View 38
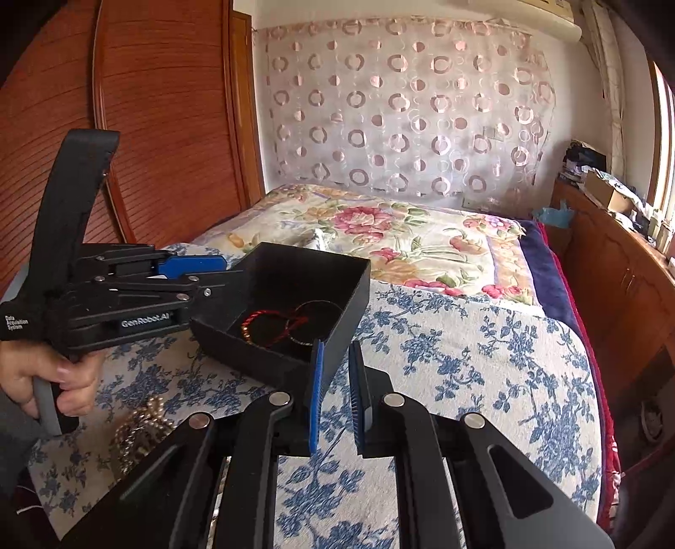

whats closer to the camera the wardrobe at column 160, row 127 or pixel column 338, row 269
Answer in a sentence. Of the wardrobe at column 160, row 127 and pixel column 338, row 269, nearest the camera position is pixel column 338, row 269.
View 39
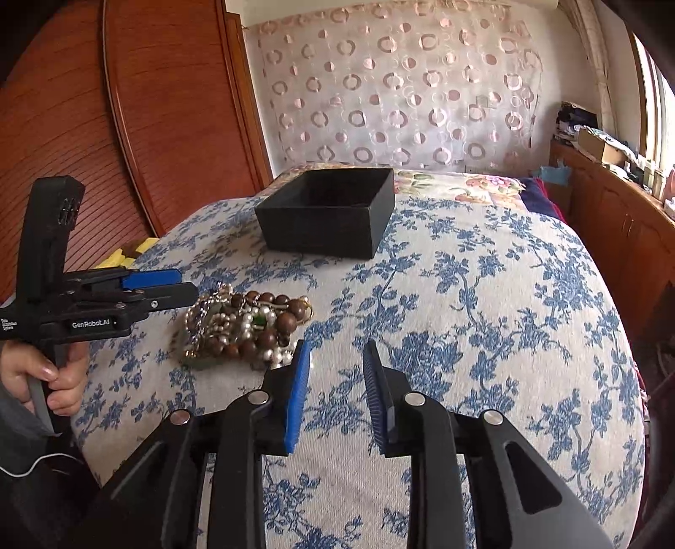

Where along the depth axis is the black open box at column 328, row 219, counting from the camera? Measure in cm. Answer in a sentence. The z-distance from the camera to the black open box at column 328, row 219 is 24 cm.
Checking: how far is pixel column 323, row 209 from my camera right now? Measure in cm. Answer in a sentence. The range from the camera to pixel column 323, row 209 is 23 cm.
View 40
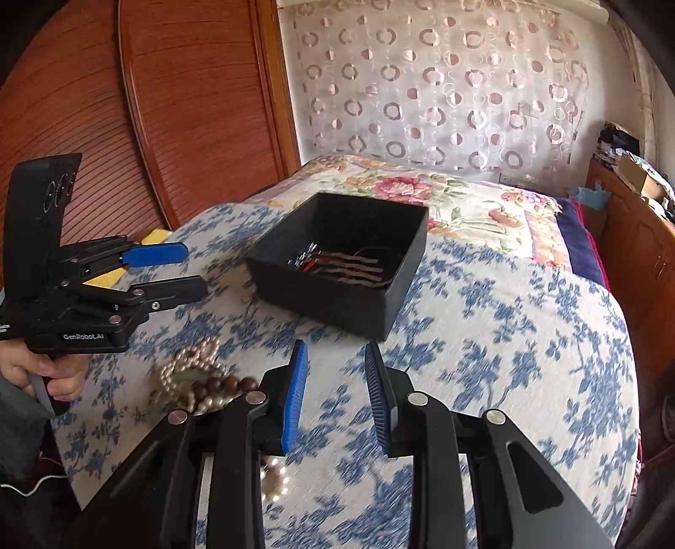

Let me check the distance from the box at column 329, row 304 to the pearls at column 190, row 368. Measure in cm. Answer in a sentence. Measured in 3D, the distance from the box at column 329, row 304 to the pearls at column 190, row 368 is 13 cm.
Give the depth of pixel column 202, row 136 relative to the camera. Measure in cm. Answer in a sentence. From the lens, pixel column 202, row 136 is about 82 cm away.
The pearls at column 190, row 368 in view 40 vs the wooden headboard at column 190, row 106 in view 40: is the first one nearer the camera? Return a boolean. true
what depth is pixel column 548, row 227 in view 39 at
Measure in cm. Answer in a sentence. The estimated depth of pixel column 548, row 227 in view 39 from the camera is 26 cm.
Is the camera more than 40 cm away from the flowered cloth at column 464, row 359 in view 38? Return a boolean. false
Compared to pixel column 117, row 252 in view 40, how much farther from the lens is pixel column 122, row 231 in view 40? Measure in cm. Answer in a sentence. The offset in depth of pixel column 122, row 231 in view 40 relative to pixel column 117, row 252 in view 40 is 51 cm.
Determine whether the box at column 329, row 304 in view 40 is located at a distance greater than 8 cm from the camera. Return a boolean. true
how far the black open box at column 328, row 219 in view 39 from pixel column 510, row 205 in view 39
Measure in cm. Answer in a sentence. The black open box at column 328, row 219 in view 39 and pixel column 510, row 205 in view 39 sit about 104 cm from each other.
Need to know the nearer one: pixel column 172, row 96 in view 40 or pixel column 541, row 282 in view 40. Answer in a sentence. Between pixel column 541, row 282 in view 40 and pixel column 172, row 96 in view 40, the nearer to the camera turns out to be pixel column 541, row 282 in view 40.
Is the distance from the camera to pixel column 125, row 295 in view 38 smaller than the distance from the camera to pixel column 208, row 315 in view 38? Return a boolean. true
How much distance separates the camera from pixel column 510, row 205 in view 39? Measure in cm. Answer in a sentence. Looking through the camera, pixel column 510, row 205 in view 39 is about 90 cm away.
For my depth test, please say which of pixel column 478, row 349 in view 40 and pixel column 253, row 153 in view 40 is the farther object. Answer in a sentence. Between pixel column 253, row 153 in view 40 and pixel column 478, row 349 in view 40, the one that lies farther from the camera is pixel column 253, row 153 in view 40.
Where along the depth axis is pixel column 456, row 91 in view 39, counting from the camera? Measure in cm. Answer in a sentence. Looking through the camera, pixel column 456, row 91 in view 39 is about 137 cm away.
